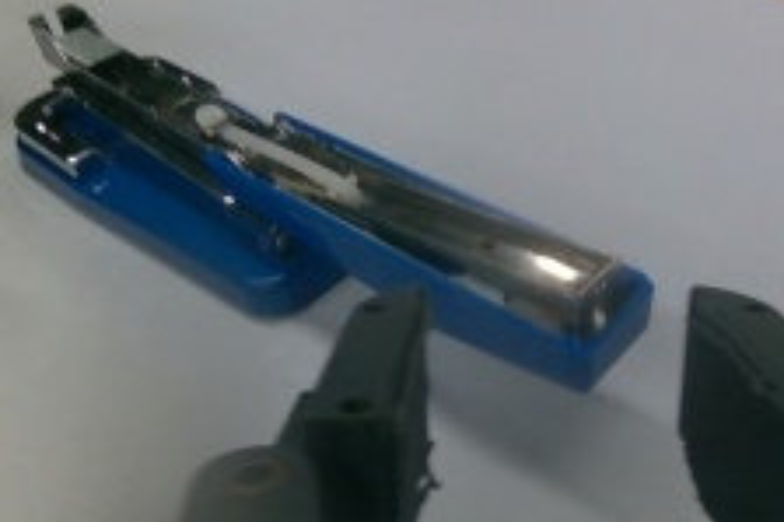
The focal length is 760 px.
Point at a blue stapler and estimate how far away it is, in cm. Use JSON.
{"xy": [260, 204], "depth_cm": 18.1}
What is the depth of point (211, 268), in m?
0.192
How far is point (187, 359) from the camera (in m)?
0.181
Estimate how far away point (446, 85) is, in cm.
26.5
